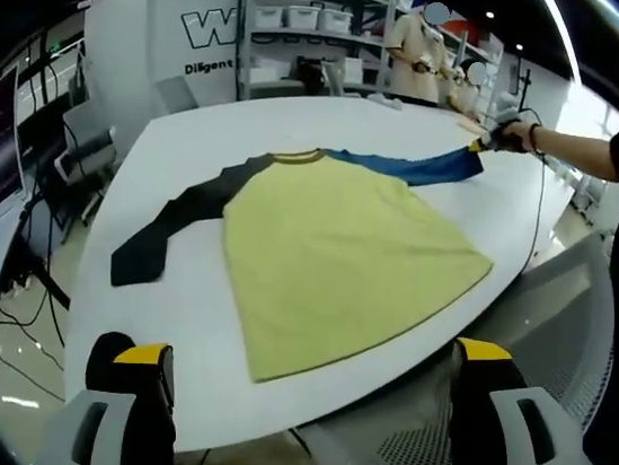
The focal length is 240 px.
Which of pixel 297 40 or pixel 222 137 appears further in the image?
pixel 297 40

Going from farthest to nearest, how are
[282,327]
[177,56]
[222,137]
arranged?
1. [177,56]
2. [222,137]
3. [282,327]

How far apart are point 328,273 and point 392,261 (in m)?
0.091

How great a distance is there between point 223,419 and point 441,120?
152.9 centimetres

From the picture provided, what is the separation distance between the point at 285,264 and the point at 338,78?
1753 mm

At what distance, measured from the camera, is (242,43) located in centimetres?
185.0

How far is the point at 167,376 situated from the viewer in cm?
7.1

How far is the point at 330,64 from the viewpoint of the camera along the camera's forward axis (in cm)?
147.3

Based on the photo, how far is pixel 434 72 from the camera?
124.8 centimetres

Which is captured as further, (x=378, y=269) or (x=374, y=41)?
(x=374, y=41)

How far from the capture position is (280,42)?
81.30 inches

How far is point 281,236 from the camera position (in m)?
0.325

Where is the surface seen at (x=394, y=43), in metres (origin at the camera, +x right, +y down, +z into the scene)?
(0.573, -1.306, 1.186)

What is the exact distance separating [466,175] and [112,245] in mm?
783

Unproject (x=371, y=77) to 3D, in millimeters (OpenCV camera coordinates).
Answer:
(761, -1936, 2454)

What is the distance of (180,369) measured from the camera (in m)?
0.182

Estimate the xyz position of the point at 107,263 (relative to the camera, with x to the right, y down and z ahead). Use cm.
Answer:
(-30.5, 4.4, 26.3)

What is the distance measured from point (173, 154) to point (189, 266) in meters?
0.413

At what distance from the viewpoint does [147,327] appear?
207mm

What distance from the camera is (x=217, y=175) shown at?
1.469ft

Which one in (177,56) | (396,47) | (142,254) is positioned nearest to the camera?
(142,254)

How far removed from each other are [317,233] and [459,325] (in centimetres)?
22.8

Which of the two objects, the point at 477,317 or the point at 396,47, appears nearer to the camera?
the point at 477,317
